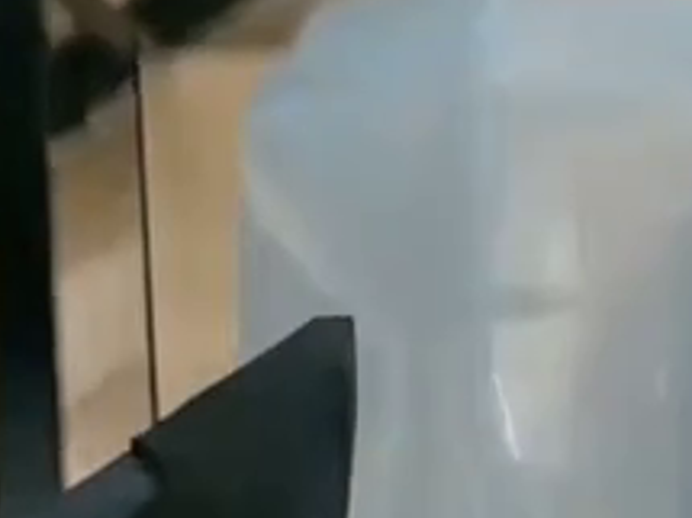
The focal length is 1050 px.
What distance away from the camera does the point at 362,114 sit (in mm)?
313

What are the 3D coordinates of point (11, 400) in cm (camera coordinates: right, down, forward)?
(-4.9, 2.0, 16.2)

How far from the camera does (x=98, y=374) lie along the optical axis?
1.080 feet

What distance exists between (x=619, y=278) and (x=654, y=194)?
28mm

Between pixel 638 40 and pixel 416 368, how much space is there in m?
0.127

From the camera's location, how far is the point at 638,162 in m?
0.307

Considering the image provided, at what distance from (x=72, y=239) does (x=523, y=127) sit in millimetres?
140

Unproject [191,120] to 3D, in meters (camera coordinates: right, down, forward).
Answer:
(-0.045, -0.041, 0.315)

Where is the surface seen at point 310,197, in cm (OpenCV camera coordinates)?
(-0.9, -1.8, 31.0)

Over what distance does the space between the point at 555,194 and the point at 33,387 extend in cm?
18.3

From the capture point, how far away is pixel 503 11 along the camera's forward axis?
323 mm

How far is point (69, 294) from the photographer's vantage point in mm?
328

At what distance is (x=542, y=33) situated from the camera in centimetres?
32.3

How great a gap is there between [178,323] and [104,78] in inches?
2.95

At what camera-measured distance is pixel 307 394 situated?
0.283ft

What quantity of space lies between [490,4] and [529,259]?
83 millimetres

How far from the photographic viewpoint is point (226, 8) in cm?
32.7

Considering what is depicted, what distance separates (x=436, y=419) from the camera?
306 mm
